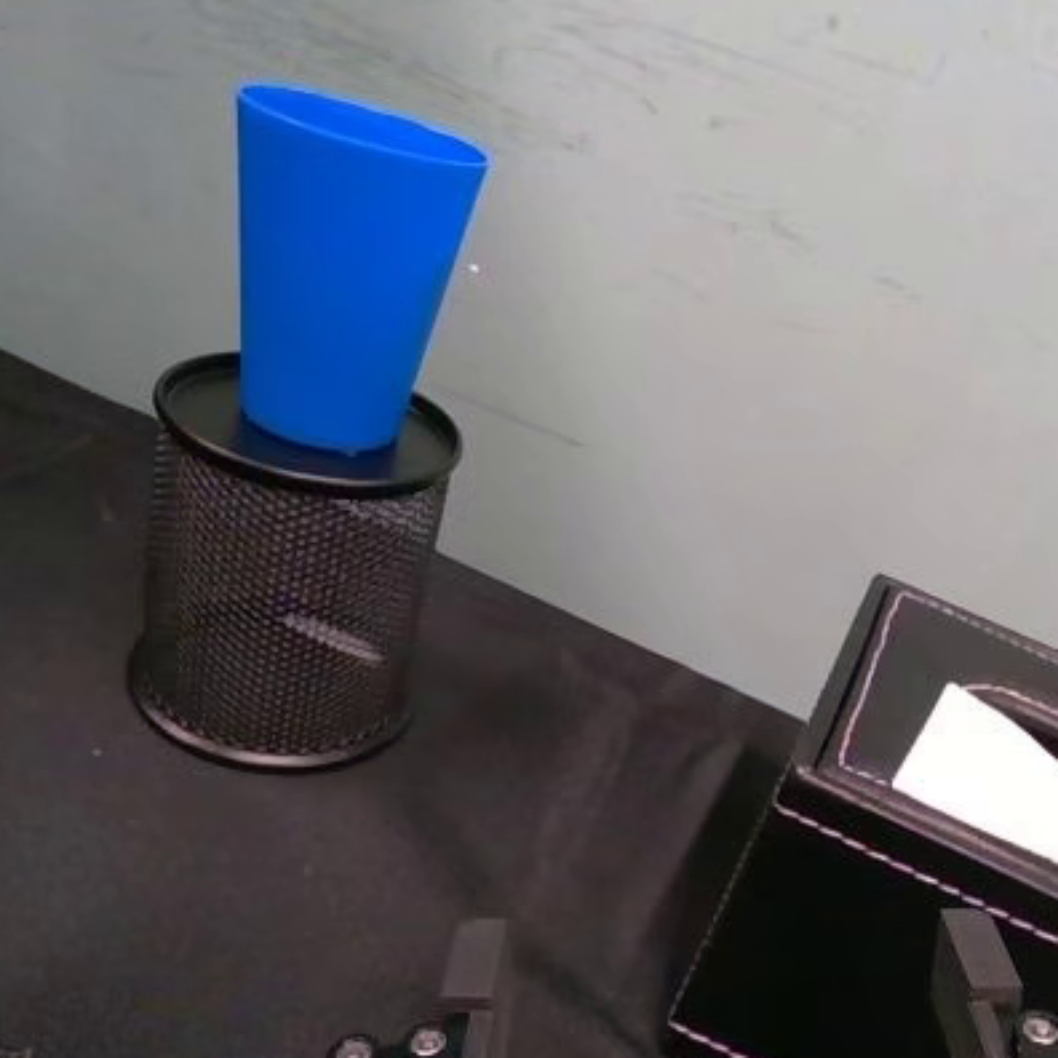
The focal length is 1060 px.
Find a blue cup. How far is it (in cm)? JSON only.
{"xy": [359, 193], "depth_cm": 24.6}
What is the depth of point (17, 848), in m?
0.260
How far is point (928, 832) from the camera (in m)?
0.221
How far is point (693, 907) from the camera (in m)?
0.317
